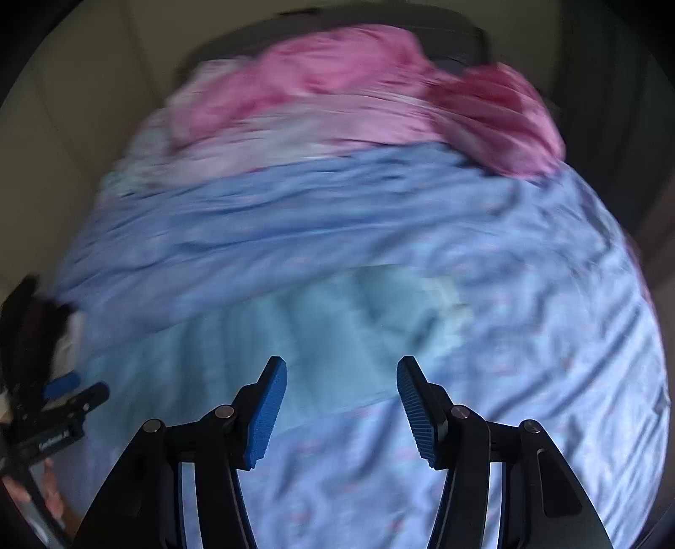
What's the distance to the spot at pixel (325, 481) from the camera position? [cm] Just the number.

20.4

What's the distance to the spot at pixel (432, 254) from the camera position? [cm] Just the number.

30.5

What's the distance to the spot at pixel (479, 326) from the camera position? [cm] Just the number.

25.9

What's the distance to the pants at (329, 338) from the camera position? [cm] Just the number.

21.8

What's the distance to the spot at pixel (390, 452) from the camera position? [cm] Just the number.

21.2

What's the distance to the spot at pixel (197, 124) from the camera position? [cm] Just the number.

43.9

